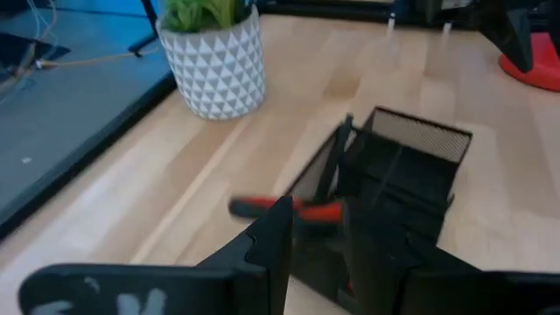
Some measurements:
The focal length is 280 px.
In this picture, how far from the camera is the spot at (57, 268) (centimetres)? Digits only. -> 3.5
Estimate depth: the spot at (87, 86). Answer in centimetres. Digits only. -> 216.4
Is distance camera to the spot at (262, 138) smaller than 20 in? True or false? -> True
